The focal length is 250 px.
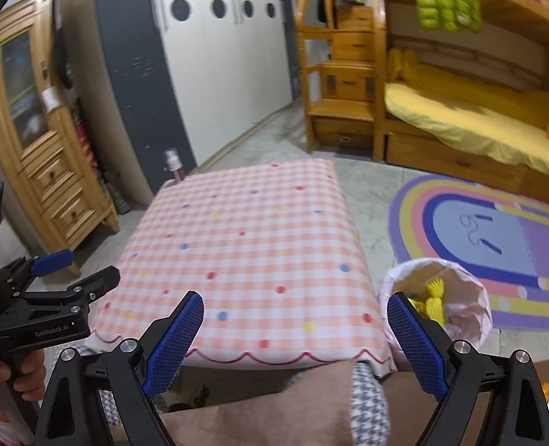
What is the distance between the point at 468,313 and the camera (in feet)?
1.307

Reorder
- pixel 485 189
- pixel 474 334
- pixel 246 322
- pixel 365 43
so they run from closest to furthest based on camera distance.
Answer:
pixel 246 322, pixel 474 334, pixel 485 189, pixel 365 43

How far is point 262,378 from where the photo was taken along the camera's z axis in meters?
0.598

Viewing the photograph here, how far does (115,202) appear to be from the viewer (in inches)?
52.72

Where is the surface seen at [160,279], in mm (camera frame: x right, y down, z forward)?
(-195, 94, 375)

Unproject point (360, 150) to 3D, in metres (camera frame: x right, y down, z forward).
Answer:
(0.561, -0.484, 1.493)

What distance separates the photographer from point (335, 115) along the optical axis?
1319 millimetres

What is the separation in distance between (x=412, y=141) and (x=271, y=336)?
4.261 feet

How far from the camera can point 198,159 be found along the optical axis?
1.517 m

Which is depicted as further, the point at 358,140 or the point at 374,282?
the point at 358,140

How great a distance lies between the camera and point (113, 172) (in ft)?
4.215

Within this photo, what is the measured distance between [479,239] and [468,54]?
212.2cm

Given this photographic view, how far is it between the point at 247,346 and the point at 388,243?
0.776 m

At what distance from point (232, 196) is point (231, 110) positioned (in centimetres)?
140.3

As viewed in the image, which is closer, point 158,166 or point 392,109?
point 392,109

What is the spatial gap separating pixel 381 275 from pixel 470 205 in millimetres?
687

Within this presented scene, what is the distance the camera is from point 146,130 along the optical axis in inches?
43.51

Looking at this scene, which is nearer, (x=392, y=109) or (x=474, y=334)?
(x=474, y=334)

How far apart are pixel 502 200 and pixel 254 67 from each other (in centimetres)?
203.1

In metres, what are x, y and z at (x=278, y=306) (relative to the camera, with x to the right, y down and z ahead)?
(0.004, 0.109, 0.309)

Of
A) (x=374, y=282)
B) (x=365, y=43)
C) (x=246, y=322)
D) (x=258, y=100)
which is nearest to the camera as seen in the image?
(x=246, y=322)

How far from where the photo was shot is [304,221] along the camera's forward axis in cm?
42.7

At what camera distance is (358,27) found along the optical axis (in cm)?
156.0
